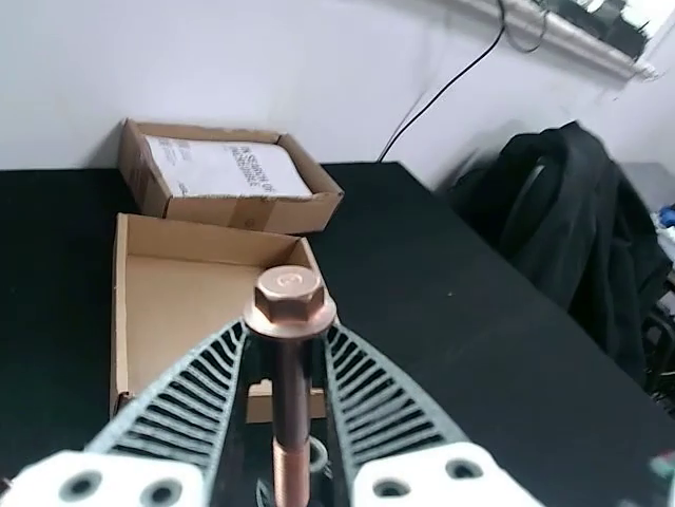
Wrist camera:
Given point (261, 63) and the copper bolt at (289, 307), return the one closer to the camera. It looks like the copper bolt at (289, 307) is nearer.
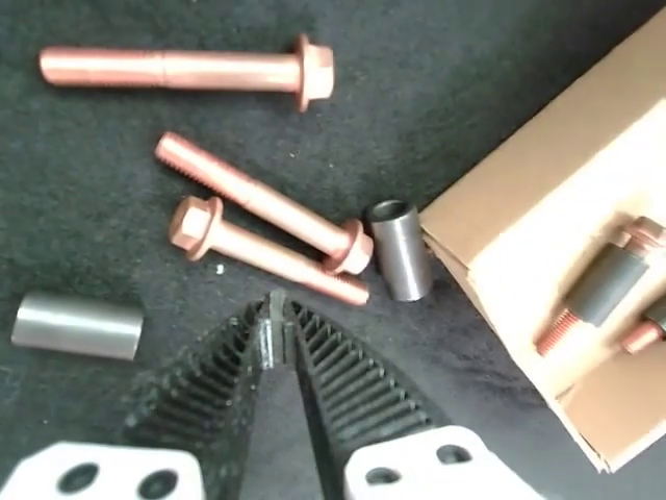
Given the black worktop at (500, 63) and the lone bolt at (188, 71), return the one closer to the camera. It looks like the lone bolt is nearer.
